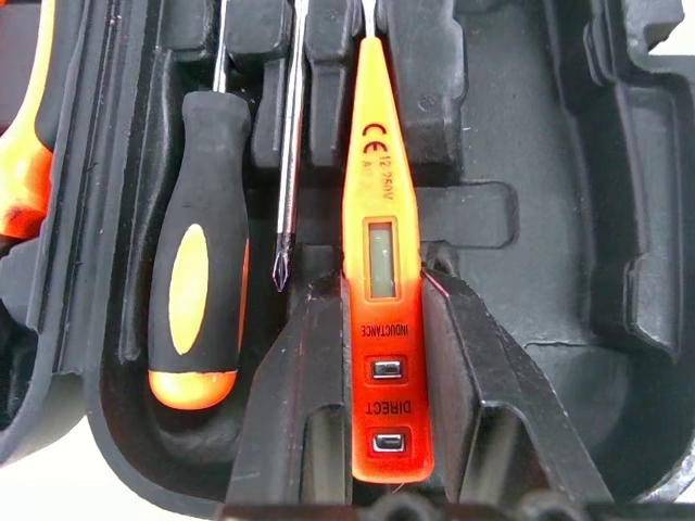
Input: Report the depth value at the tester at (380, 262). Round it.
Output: 9cm
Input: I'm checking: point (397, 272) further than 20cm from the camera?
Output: no
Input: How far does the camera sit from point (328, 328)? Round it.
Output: 7cm
